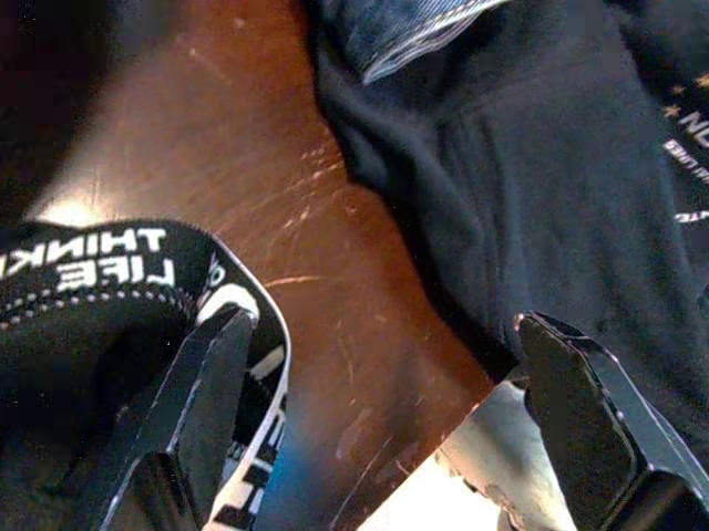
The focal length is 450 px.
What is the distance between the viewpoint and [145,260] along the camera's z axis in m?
0.120

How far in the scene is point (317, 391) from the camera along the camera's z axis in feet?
0.547

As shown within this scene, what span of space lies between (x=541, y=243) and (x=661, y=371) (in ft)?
0.251

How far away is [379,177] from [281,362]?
8.2 cm

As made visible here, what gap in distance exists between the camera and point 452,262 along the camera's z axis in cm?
17.0

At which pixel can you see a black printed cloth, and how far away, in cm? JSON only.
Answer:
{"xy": [132, 266], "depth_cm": 11.8}

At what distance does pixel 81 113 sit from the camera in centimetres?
14.2

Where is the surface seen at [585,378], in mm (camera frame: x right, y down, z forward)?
(40, 20, 78)

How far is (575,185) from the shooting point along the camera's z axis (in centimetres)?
17.9

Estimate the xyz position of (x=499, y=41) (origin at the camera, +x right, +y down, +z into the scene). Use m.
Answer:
(0.058, -0.092, 0.179)

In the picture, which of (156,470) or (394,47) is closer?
(156,470)

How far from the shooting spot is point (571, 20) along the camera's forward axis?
188 millimetres

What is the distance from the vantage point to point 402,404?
183 millimetres

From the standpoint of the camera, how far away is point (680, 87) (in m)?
0.187

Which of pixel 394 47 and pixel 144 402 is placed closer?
pixel 144 402

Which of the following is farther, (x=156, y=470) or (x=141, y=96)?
(x=141, y=96)

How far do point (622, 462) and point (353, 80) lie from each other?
0.143m

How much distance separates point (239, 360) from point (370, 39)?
111 millimetres
